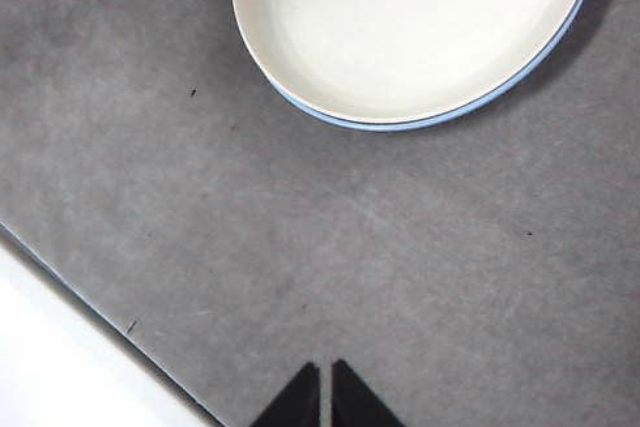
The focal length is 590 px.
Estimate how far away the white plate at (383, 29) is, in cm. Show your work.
Actual size ≈ 18.3 cm
Opposite edges: (239, 28), (566, 28)
Size in the image = 566 - 239 = 327 px
Depth = focal length × actual size / size in the image = 590 × 18.3 / 327 = 33.0 cm
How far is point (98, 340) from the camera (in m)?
0.372
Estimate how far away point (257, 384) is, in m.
0.332
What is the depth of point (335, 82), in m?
0.351
